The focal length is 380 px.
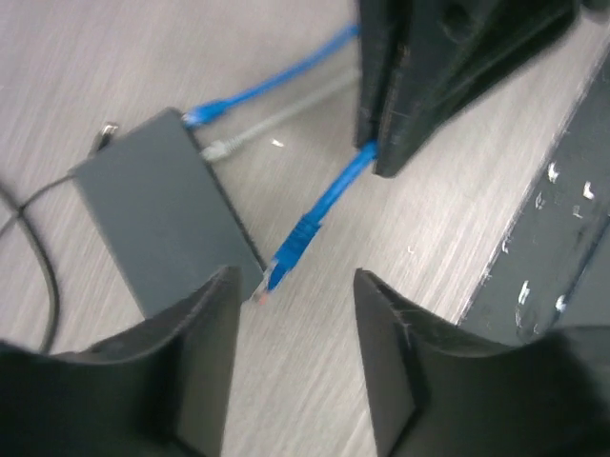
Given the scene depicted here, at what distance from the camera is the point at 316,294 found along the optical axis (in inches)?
11.67

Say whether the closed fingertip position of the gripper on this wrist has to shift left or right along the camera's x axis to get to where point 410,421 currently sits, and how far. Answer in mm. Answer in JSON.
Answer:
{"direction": "right", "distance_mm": 24}

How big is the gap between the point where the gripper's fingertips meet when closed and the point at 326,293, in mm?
151

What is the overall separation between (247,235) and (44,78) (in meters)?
0.227

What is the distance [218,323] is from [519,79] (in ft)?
0.960

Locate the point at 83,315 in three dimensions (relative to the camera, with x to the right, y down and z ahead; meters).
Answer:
(-0.191, 0.073, 0.318)

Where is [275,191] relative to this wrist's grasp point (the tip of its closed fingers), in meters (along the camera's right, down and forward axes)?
(-0.021, -0.049, 0.150)

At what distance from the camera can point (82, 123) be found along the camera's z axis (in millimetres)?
318

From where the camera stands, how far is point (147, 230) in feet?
0.937

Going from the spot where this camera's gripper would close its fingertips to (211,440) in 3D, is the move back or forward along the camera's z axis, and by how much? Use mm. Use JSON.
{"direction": "back", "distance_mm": 53}

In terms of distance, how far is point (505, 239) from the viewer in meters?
0.282

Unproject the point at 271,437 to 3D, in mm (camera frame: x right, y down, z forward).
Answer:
(-28, 167, 300)

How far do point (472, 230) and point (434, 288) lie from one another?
0.053 metres

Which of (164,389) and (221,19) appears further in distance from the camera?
(221,19)

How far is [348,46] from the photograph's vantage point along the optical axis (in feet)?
0.964

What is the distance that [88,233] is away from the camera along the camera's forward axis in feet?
1.040

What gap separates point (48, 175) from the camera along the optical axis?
32.1 centimetres

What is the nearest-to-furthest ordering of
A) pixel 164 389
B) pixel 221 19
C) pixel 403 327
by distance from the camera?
pixel 164 389, pixel 403 327, pixel 221 19

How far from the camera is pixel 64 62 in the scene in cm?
32.0

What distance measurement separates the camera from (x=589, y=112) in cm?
27.5

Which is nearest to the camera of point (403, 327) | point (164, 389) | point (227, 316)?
point (164, 389)

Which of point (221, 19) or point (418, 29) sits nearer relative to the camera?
point (418, 29)

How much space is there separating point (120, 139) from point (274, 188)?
125 mm

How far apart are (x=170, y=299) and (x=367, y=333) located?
0.682 ft

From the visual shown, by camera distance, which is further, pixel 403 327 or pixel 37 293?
pixel 37 293

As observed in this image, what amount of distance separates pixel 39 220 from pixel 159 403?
33.5cm

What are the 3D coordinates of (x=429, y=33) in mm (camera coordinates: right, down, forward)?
(31, -49, 92)
